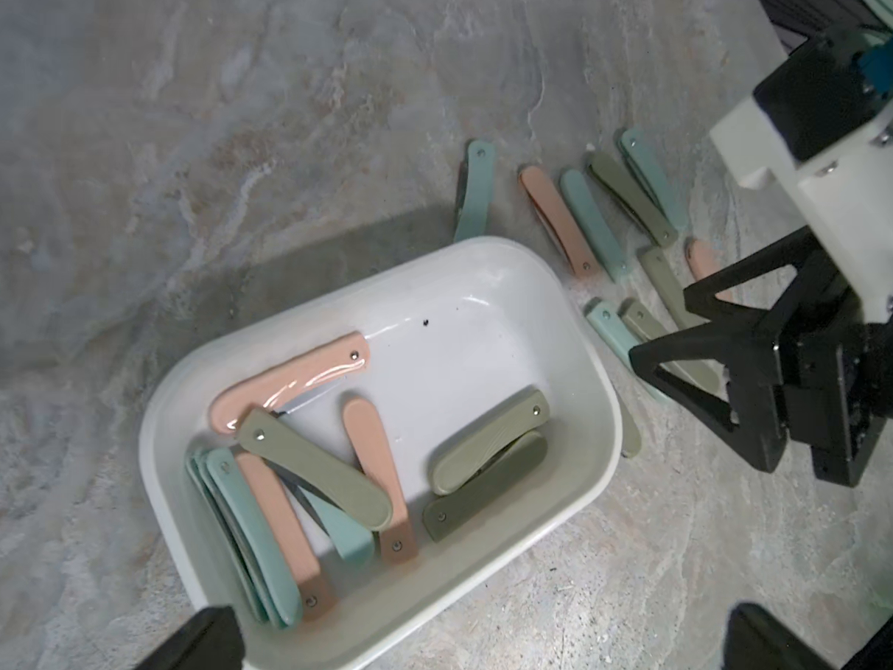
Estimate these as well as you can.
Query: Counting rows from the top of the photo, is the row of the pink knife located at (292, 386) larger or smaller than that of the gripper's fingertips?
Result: Smaller
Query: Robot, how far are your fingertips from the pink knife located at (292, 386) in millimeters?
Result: About 235 mm
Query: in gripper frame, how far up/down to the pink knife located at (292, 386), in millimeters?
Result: Down: 68 mm
